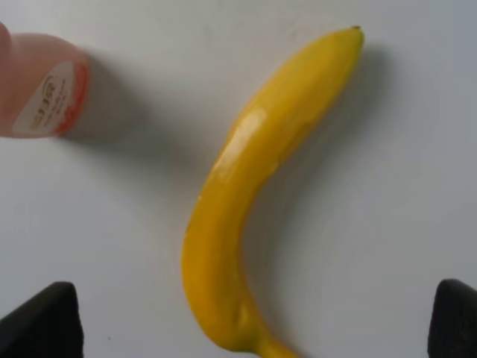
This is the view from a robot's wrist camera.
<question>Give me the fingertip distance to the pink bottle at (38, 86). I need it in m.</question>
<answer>The gap from the gripper tips to the pink bottle at (38, 86) is around 0.151 metres.</answer>
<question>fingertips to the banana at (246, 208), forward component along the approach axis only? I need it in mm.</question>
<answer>For the fingertips to be even with the banana at (246, 208), the arm must advance 125 millimetres.</answer>
